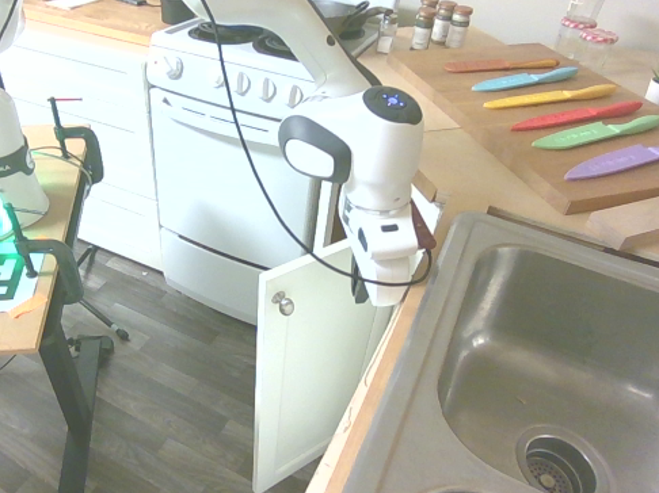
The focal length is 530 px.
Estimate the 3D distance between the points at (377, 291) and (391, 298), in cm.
2.4
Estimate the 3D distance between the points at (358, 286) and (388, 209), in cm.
17.0
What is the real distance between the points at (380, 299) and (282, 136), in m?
0.242
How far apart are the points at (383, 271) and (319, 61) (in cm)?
28.8
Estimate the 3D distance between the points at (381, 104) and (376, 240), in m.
0.163
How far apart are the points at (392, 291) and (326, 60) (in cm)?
31.4
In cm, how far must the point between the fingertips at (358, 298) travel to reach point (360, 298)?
1.8
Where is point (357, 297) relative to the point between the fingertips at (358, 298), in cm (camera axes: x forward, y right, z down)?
-2.2, -0.6, -0.5
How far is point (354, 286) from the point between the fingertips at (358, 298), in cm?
3.5
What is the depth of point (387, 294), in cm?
67.6
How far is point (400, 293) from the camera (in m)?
0.679
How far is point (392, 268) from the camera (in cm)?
65.8
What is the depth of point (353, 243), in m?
0.767
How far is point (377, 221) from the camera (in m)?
0.661
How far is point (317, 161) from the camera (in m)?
0.640
